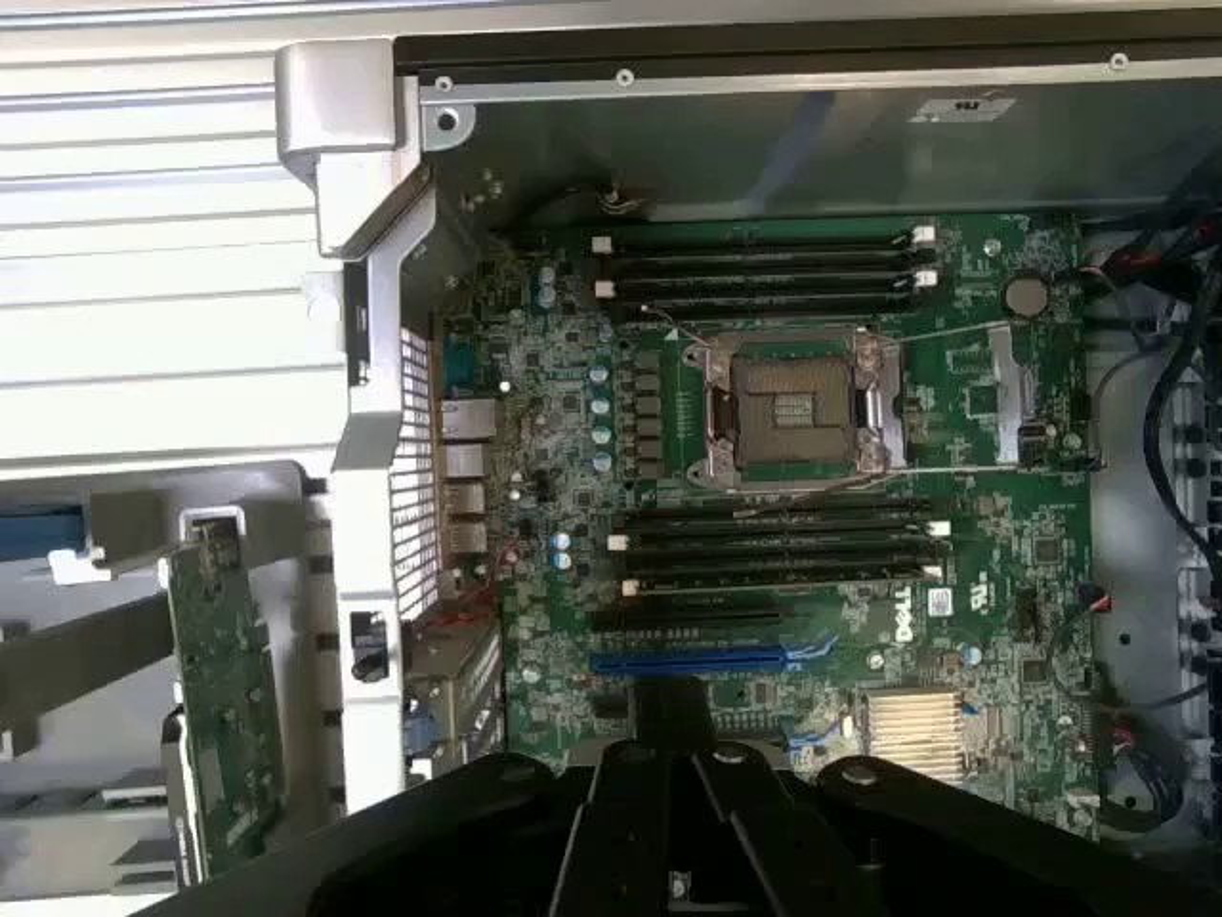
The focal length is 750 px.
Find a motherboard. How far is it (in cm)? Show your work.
Location: (770, 459)
Opposite edges: (763, 222), (769, 744)
Size in pixels = √((769 − 763)² + (744 − 222)²) = 522 px
Physical size ≈ 24.7 cm
Distance from the camera = focal length × physical size / size in pixels = 750 × 24.7 / 522 = 35.5 cm
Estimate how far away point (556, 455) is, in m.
0.36
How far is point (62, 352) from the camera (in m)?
0.38
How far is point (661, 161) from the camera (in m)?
0.29
